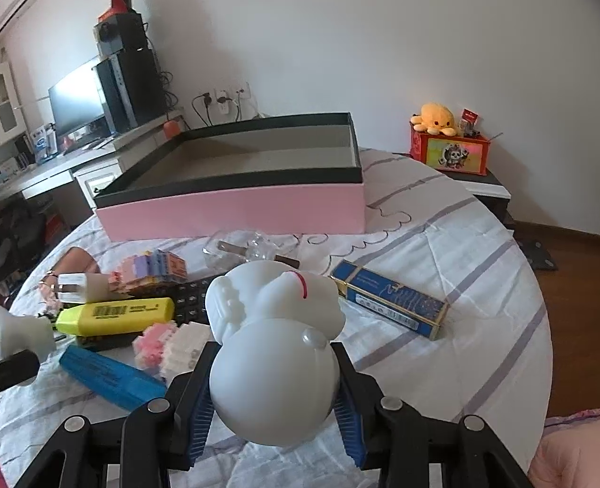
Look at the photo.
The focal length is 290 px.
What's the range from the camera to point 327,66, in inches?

43.1 inches

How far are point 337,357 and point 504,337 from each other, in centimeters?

12.2 centimeters

